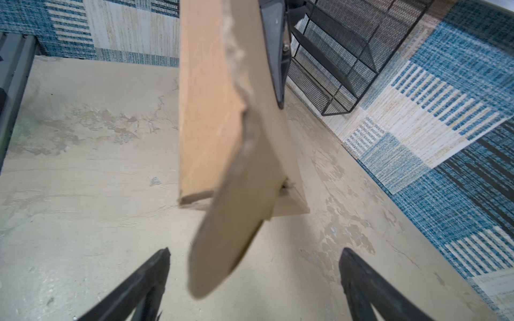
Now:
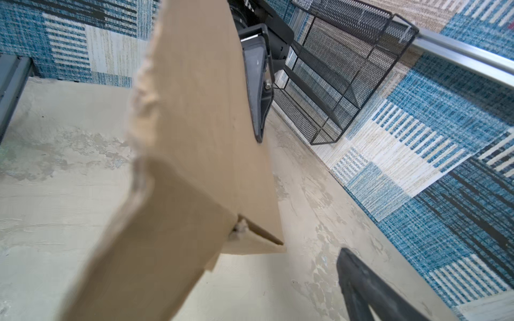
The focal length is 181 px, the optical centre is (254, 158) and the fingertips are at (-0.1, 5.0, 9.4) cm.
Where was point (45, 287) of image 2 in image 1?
[67, 250]
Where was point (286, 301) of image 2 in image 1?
[293, 267]
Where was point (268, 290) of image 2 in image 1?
[276, 257]
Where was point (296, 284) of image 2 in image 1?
[304, 252]
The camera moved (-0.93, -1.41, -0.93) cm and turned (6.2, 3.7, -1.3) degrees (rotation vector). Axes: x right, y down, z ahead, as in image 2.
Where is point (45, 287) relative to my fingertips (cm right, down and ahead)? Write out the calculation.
Same point in image 1: (67, 250)
Lens distortion: small, but non-square pixels can throw off triangulation
Estimated depth ~ 19.9 cm
Right of the camera ~ -23.0 cm
Down from the camera ~ 13.4 cm
From the fingertips = (right, down, depth) - fingertips = (-23.0, 13.4, 19.9) - (-0.1, 5.0, 9.4) = (-22.9, 8.4, 10.5) cm
Between the fingers? no
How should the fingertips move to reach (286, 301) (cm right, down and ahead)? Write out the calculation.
Same point in image 1: (293, 267)
Lens distortion: small
Corrected for the turn = (293, 267) rotated by (-6.2, -3.7, 1.3) degrees = (281, 295)
Disparity in y = 295 - 301 = -6 px, too small to triangulate
Estimated depth ~ 28.3 cm
Right of the camera ~ 5.0 cm
Down from the camera ~ 20.9 cm
From the fingertips = (right, down, depth) - fingertips = (5.0, 20.9, 28.3) - (-0.1, 5.0, 9.4) = (5.1, 15.9, 18.9) cm
Between the fingers? no
